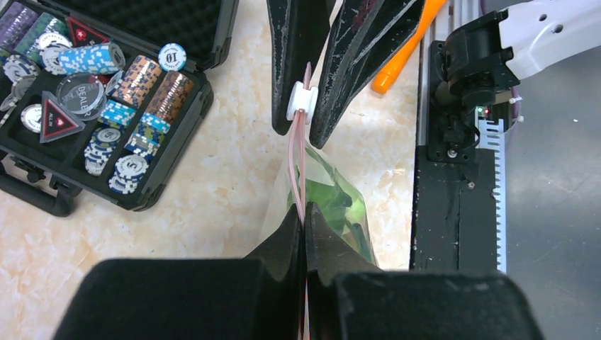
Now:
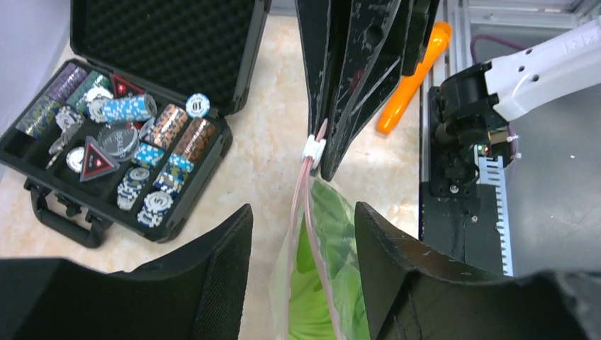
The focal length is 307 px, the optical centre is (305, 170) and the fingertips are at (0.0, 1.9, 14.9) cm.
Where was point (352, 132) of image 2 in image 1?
[353, 87]
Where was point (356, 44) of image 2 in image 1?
out of view
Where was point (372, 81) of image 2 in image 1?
[384, 19]
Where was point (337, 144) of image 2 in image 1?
[332, 101]
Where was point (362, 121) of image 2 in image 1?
[367, 74]
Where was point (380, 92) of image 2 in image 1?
[393, 37]
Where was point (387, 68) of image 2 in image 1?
[405, 3]
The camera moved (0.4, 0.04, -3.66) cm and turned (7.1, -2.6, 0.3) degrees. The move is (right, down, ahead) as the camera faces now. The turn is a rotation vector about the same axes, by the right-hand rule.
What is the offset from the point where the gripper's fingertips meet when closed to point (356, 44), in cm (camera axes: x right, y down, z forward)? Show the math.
Match in image 1: out of view, so can't triangulate
Depth by eye ≈ 13.7 cm
Right of the camera = (x - centre x) * depth / focal length = (356 - 305) * 13.7 / 307 = 2.3 cm
Down from the camera = (y - centre y) * depth / focal length = (44 - 170) * 13.7 / 307 = -5.6 cm
From the fingertips = (right, down, depth) - fingertips = (2.3, -5.6, 13.7) - (0.0, 1.9, 14.9) = (2.3, -7.5, -1.2) cm
Between the fingers? no
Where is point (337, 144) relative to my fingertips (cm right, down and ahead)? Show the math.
Match in image 1: (332, 101)
Lens distortion: small
Corrected for the turn = (332, 101) rotated by (-7.1, 2.6, -0.3) degrees = (345, 140)
Shift in x = 345 - 337 = 8 px, too small to triangulate
Depth by eye ≈ 16.2 cm
Right of the camera = (x - centre x) * depth / focal length = (337 - 305) * 16.2 / 307 = 1.7 cm
Down from the camera = (y - centre y) * depth / focal length = (144 - 170) * 16.2 / 307 = -1.4 cm
From the fingertips = (right, down, depth) - fingertips = (1.7, -1.4, 16.2) - (0.0, 1.9, 14.9) = (1.7, -3.3, 1.3) cm
Between the fingers? no
